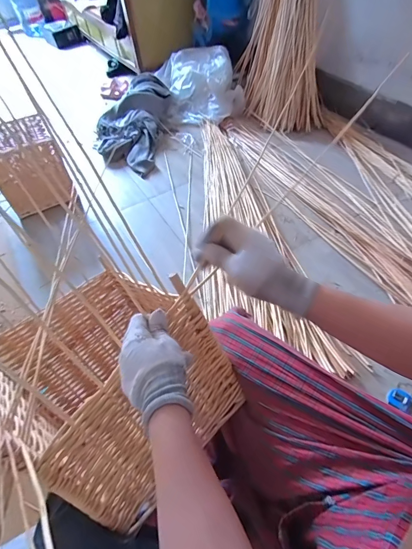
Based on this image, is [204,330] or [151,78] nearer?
[204,330]

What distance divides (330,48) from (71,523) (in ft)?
6.33

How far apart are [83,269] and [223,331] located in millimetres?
836

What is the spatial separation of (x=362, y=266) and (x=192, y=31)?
1738mm

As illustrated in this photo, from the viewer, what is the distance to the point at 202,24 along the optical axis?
186.8 cm

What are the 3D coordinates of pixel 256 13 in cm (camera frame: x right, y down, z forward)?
(26.5, -136.3, 171.6)

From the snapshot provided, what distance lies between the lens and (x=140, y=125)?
1.67 metres

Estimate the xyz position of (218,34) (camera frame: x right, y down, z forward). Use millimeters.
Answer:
(70, -1367, 1873)

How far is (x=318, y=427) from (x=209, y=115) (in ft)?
5.44

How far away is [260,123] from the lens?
1.71m

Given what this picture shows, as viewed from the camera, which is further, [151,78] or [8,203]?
[151,78]

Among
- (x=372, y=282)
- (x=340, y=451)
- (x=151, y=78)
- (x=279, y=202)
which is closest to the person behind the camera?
(x=340, y=451)

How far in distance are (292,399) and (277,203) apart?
1.00 metres

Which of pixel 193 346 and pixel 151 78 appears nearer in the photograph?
pixel 193 346

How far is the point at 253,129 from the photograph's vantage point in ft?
5.63

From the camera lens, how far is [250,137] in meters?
1.67

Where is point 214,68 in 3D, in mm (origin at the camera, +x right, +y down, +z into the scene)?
(41, -1051, 1677)

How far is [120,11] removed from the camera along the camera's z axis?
1.79 metres

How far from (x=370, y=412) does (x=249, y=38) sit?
2.09m

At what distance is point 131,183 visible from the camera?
59.94 inches

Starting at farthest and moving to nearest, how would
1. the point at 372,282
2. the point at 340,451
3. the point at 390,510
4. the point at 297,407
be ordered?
the point at 372,282, the point at 297,407, the point at 340,451, the point at 390,510

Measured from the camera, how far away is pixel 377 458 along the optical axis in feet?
1.39

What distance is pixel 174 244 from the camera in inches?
50.75
